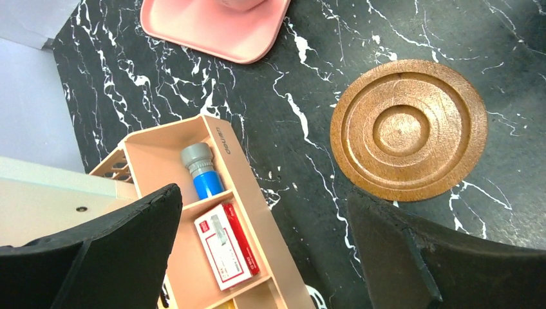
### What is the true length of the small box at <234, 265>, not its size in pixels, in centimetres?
6.8 centimetres

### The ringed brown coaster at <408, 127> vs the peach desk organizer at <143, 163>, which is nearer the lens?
The ringed brown coaster

